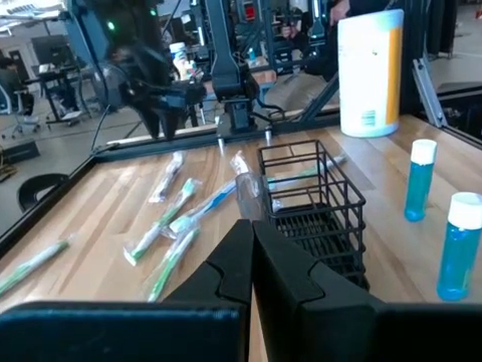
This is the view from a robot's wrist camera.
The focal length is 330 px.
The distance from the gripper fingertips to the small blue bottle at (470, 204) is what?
8.5 inches

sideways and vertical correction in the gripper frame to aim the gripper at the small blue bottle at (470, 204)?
6.8 inches right, then 1.6 inches down

